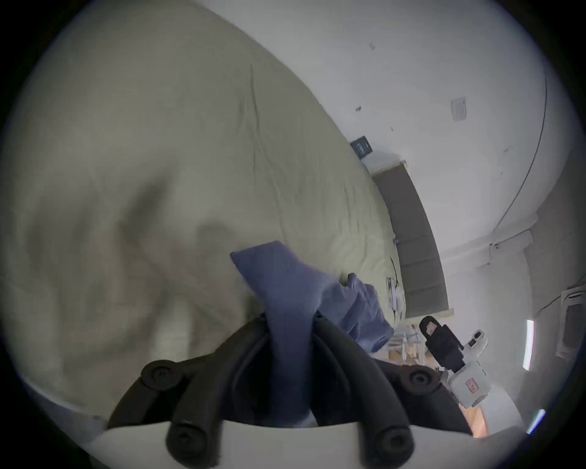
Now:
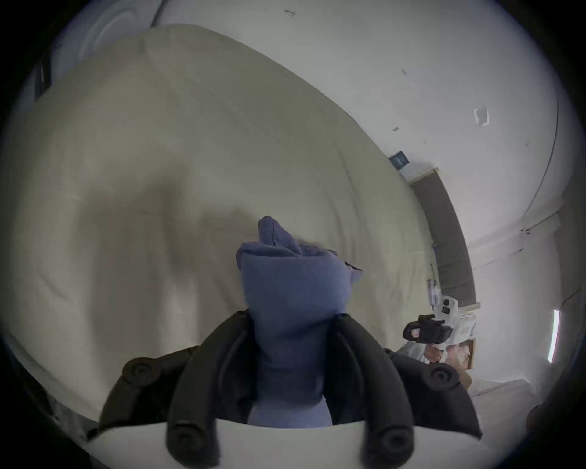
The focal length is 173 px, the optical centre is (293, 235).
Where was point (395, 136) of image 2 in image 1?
[357, 117]
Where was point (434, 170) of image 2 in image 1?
[401, 163]
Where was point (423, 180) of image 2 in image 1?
[387, 172]
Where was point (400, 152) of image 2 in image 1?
[363, 138]
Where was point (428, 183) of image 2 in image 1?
[393, 176]
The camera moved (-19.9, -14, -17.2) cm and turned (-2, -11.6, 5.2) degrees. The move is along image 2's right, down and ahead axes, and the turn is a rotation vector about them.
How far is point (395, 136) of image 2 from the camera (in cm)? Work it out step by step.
Same point in image 1: (357, 117)
Lens distortion: too large to triangulate
Depth by eye ≈ 97.2 cm
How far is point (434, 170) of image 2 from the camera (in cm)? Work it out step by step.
Same point in image 1: (401, 163)
Lens distortion: too large to triangulate
Depth by eye ≈ 113.5 cm
